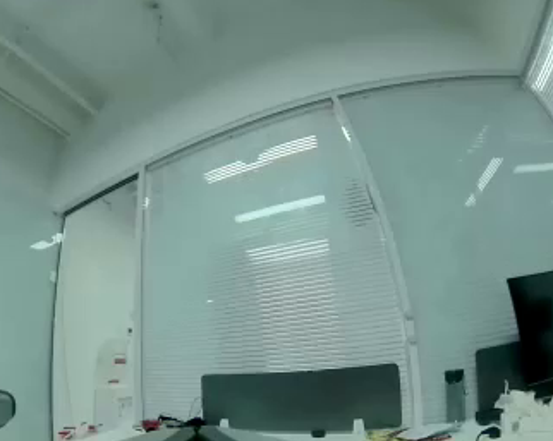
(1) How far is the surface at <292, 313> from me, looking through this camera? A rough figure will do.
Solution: 103 cm
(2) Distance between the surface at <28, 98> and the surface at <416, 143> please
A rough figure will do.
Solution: 297 cm
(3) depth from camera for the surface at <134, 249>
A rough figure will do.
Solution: 133 cm
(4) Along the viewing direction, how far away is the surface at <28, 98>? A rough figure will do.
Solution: 172 cm
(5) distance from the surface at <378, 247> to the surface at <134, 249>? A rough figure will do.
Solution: 124 cm
